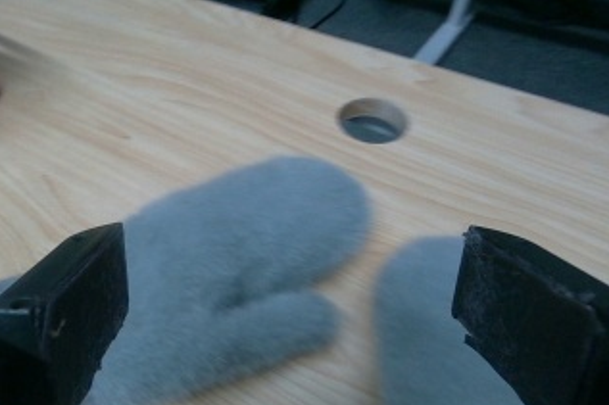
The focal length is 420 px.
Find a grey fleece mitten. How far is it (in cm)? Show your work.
Position in the image: (233, 242)
Opposite edges: (182, 191), (246, 374)
Apparent span = √((246 - 182)² + (374 - 191)²) = 194 px
Physical span ≈ 9.7 cm
Distance from the camera = focal length × physical span / apparent span = 420 × 9.7 / 194 = 21.0 cm
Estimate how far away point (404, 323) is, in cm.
18.1
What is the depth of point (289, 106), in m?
0.313
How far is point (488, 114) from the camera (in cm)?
29.7
